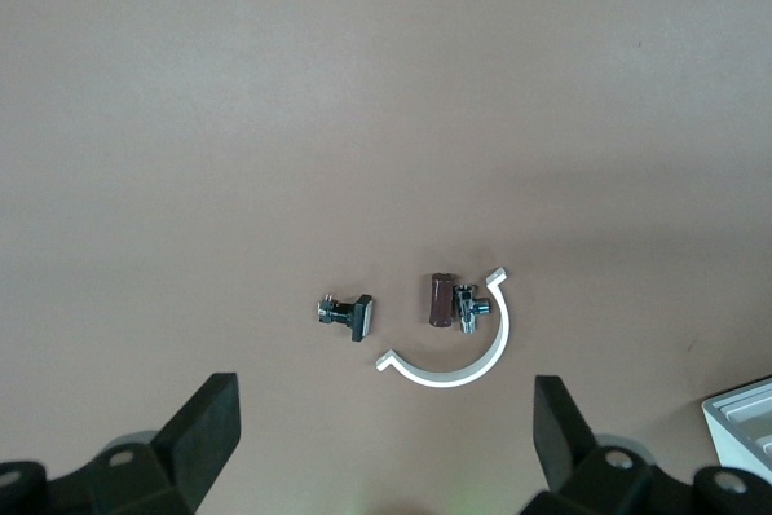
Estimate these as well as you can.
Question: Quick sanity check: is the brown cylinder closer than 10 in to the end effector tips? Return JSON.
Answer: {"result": false}

